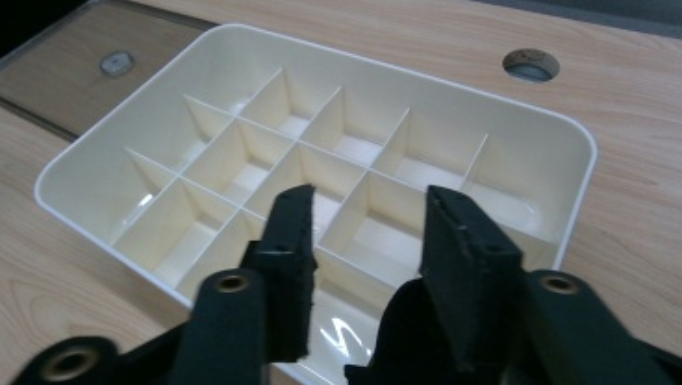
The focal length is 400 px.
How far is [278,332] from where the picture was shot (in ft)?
0.261

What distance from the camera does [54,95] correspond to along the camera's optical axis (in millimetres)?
425

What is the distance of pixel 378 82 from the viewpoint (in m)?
0.294

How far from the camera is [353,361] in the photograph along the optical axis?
9.63 inches

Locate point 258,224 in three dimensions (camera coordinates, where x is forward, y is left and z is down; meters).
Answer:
(0.268, 0.055, 0.022)

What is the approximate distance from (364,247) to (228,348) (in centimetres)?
23.7

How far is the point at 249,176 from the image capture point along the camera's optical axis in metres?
0.336

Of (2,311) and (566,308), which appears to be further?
(2,311)

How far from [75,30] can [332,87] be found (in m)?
0.393

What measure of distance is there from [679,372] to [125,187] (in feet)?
1.088

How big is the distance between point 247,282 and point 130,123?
0.892 feet

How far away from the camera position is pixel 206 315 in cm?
6.2

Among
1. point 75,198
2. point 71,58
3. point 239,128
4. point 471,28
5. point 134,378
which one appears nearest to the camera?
point 134,378

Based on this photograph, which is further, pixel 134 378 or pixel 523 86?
pixel 523 86

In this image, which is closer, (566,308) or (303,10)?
(566,308)

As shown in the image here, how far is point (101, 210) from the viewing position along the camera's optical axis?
296 mm

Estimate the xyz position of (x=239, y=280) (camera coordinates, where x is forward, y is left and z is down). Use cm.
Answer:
(7.2, 1.8, 1.6)

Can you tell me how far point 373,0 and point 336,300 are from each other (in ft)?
1.186

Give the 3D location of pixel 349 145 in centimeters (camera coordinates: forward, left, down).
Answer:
(34.4, -0.7, -4.0)

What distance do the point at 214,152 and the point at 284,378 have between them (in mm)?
169

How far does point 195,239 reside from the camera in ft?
1.008

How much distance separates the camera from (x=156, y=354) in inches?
2.52

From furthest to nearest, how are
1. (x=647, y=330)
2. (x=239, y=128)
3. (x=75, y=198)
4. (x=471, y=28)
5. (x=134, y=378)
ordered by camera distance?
(x=471, y=28) → (x=239, y=128) → (x=75, y=198) → (x=647, y=330) → (x=134, y=378)
